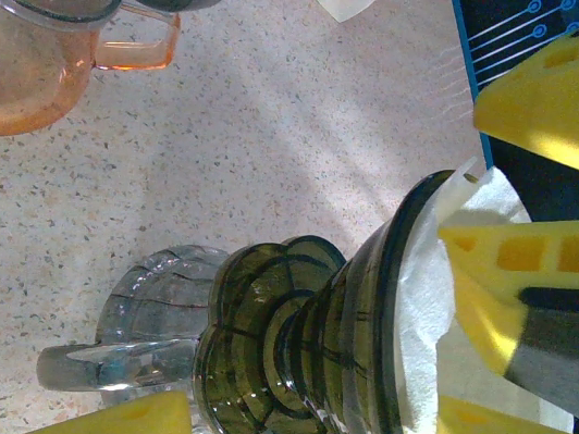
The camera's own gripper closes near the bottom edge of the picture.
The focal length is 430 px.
1. Estimate the distance between the fingertips and the handle seen at x=121, y=368.
Something like 8.1 cm.
